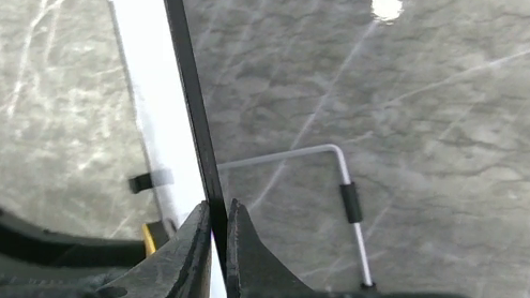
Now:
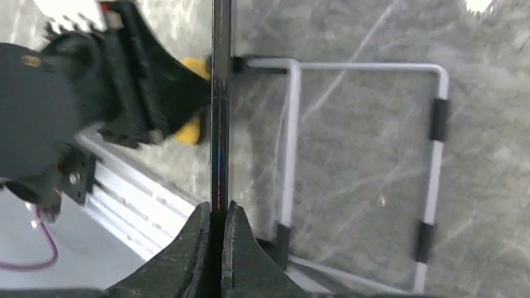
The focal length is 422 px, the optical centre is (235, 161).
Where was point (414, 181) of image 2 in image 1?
[354, 272]
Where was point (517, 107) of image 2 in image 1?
[434, 207]
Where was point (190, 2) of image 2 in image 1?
[118, 102]
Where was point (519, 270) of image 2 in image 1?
out of view
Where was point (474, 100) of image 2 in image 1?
[398, 200]
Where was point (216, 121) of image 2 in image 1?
moved
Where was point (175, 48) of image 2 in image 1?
[108, 146]
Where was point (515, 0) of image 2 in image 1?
[420, 114]
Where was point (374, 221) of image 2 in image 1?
out of view
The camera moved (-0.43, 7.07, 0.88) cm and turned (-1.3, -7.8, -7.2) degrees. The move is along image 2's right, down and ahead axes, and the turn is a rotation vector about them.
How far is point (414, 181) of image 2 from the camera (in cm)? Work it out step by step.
Same point in image 1: (354, 272)
Lens distortion: small
With the camera's turn undone = (354, 272) rotated by (1.3, 7.8, 7.2) degrees = (403, 285)
Shift in y = 285 - 181 = 104 px
Pixels from centre = 285 - 161 = 124 px
Depth = (focal length × move down - pixels from centre × move ahead) / shift = (422 × 7.07 - 124 × 0.88) / 104 = (2983.54 - 109.12) / 104 = 2874.42 / 104 = 27.6 cm
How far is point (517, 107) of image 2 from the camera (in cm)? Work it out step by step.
Same point in image 1: (434, 207)
Lens distortion: small
With the camera's turn undone = (434, 207) rotated by (1.3, 7.8, 7.2) degrees = (501, 231)
Shift in y = 231 - 107 = 124 px
Pixels from centre = 231 - 161 = 70 px
Depth = (focal length × move down - pixels from centre × move ahead) / shift = (422 × 7.07 - 70 × 0.88) / 124 = (2983.54 - 61.6) / 124 = 2921.94 / 124 = 23.6 cm
